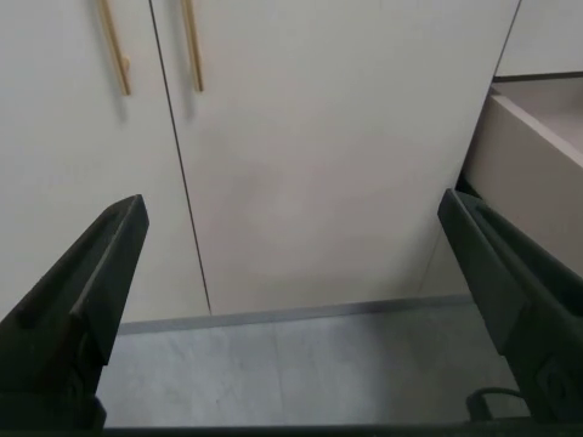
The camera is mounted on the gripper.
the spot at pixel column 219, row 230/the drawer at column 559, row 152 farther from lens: The spot at pixel column 219, row 230.
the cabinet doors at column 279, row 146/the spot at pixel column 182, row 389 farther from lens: The spot at pixel column 182, row 389.
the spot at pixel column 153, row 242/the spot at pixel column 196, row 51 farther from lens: The spot at pixel column 153, row 242.
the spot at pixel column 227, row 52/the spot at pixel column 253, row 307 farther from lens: The spot at pixel column 253, row 307.
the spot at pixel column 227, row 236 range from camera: 0.577 meters.
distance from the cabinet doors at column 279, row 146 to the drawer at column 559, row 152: 0.299 meters.
